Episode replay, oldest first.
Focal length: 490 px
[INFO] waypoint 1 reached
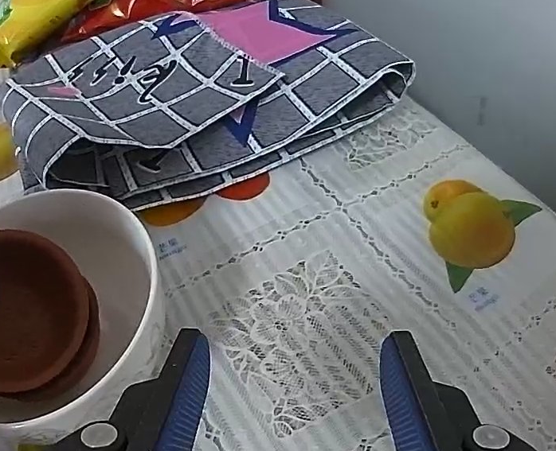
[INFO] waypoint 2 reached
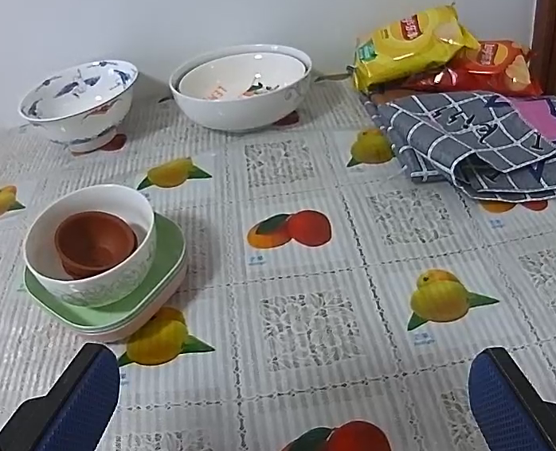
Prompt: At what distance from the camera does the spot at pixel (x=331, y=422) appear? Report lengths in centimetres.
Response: approx. 33.3 centimeters

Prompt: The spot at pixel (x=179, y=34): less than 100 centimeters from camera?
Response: yes

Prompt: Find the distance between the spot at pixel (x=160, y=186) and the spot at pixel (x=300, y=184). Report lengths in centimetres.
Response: approx. 16.4 centimeters

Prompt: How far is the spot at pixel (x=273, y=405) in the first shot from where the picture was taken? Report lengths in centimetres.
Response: approx. 20.9 centimeters

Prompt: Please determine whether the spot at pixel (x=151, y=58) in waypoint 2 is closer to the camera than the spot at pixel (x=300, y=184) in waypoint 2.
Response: no

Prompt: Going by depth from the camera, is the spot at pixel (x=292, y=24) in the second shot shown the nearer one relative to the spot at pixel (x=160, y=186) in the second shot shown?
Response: no

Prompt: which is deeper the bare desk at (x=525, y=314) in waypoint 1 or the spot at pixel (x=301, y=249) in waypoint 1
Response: the spot at pixel (x=301, y=249) in waypoint 1

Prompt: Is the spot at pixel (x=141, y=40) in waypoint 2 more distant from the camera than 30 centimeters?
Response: yes

